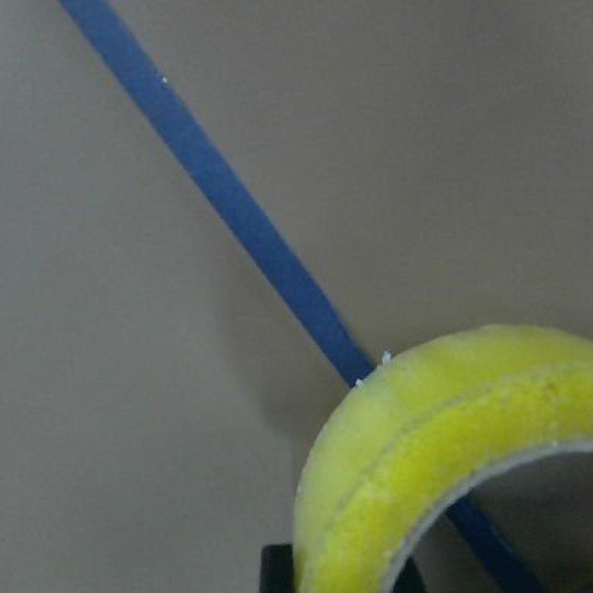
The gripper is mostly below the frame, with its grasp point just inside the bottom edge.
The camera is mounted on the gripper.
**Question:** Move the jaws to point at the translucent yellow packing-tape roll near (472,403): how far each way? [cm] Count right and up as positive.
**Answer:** +2.4, +5.0

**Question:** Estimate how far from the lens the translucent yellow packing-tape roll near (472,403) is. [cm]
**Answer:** 12.7

